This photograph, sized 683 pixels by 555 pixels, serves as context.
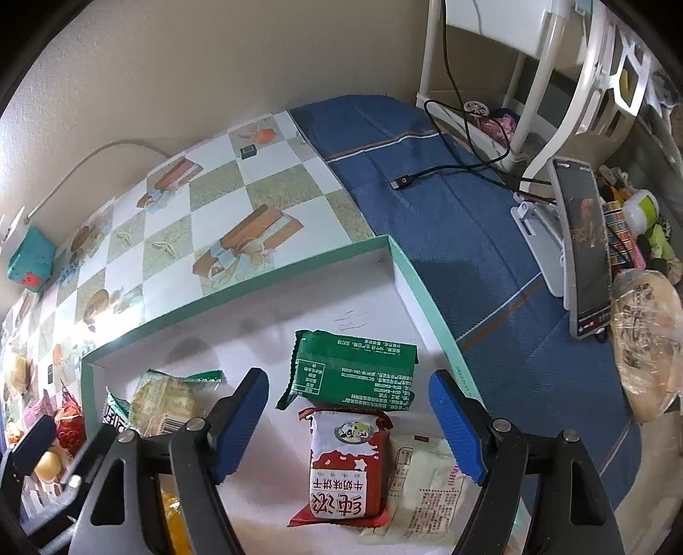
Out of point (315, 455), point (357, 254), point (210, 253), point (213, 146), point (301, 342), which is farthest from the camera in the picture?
point (213, 146)

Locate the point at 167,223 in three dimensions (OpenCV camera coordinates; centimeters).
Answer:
(-19.6, -8.5, 23.2)

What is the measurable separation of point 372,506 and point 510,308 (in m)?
0.181

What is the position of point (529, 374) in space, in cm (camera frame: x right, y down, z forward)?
(14.7, 5.9, 16.7)

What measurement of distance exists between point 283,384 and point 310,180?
0.192 meters

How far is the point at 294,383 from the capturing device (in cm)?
14.3

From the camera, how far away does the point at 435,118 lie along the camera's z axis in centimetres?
32.7

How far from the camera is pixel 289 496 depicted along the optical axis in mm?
135

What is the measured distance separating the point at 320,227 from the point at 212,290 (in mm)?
106

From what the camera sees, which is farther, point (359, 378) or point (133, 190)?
point (133, 190)

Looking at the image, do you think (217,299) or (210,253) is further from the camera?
(210,253)

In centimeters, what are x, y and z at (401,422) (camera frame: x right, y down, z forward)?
(3.6, 8.0, 15.7)

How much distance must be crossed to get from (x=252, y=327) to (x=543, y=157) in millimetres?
330

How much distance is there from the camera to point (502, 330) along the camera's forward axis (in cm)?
18.2

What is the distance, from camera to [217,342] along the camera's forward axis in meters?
0.178

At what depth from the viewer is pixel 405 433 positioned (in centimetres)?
15.2

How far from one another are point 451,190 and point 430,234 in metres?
0.074

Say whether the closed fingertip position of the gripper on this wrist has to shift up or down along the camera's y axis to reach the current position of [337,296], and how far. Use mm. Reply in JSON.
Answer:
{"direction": "up", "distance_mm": 40}

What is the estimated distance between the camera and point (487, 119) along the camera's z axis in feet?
1.163

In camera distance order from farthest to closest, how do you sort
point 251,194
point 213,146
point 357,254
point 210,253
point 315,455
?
point 213,146 > point 251,194 > point 210,253 > point 357,254 > point 315,455

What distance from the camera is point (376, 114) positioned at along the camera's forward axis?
30.9 centimetres

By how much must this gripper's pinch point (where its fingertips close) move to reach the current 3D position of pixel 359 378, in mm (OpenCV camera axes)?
(6, 7, 14)

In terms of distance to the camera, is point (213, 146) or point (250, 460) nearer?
point (250, 460)

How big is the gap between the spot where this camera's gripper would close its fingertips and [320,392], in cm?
2.4

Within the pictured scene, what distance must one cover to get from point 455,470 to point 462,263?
161 mm

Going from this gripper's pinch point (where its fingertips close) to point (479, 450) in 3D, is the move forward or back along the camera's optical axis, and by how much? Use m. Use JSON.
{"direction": "back", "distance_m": 0.071}

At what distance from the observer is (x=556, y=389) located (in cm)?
15.9
